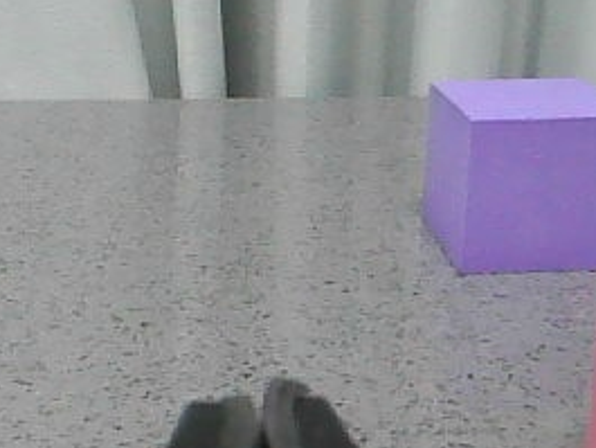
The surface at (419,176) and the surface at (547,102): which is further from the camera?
the surface at (419,176)
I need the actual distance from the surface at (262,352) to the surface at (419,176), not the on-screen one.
0.195 metres
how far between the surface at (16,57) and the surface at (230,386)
0.373 metres
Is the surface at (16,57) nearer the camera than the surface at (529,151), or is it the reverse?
the surface at (529,151)
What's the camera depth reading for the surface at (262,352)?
0.353 metres
